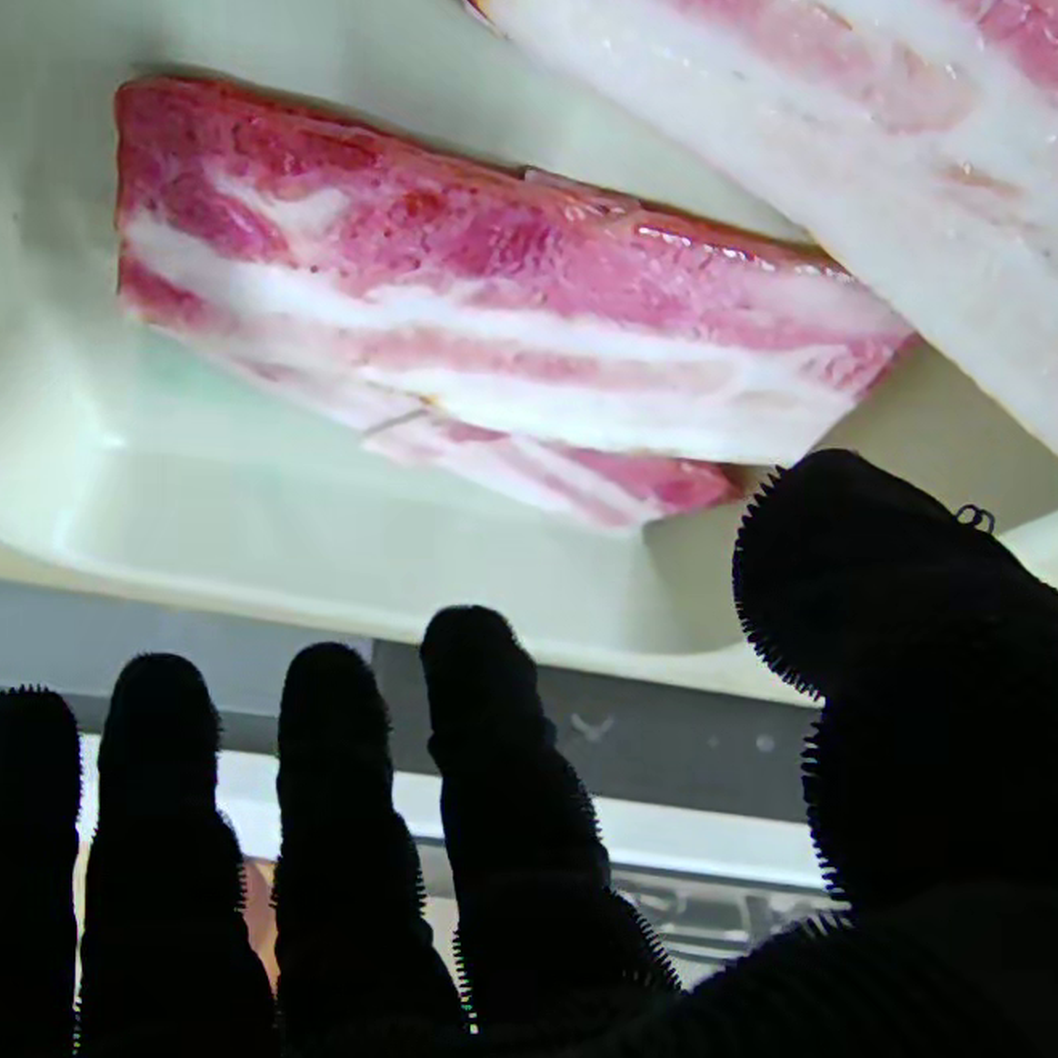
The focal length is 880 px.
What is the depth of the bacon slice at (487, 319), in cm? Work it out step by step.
Physical size ≈ 15.4 cm
Edge pixels: (117, 214), (837, 419)
Size in pixels = √((837 - 117)² + (419 - 214)²) = 749 px
Depth = focal length · physical size / size in pixels = 880 · 15.4 / 749 = 18.1 cm
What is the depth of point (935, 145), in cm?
10.6
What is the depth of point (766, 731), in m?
0.504
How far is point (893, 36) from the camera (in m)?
0.099
